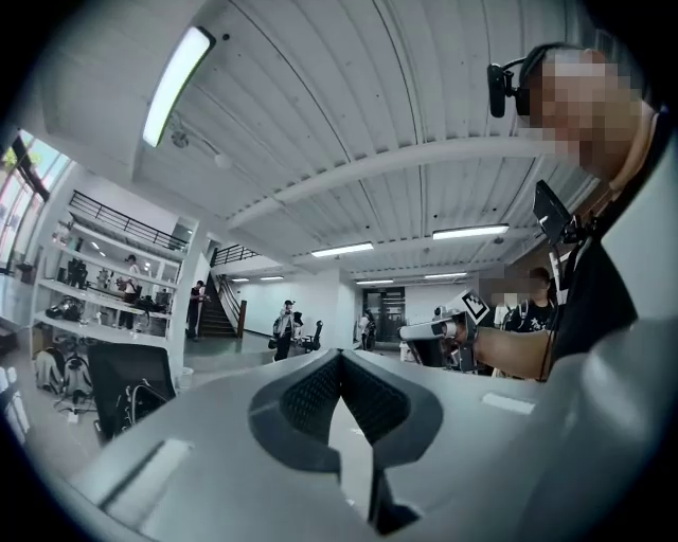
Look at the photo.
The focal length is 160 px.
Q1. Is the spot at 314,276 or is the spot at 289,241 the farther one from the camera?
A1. The spot at 314,276

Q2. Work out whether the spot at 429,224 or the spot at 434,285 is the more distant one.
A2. The spot at 434,285

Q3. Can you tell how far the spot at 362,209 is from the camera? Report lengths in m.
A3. About 2.29 m

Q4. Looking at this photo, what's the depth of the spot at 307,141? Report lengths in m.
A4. About 1.30 m

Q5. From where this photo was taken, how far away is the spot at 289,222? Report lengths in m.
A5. About 2.75 m

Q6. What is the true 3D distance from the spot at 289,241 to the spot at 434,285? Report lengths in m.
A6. About 4.94 m

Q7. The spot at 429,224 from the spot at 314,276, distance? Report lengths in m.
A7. About 3.60 m

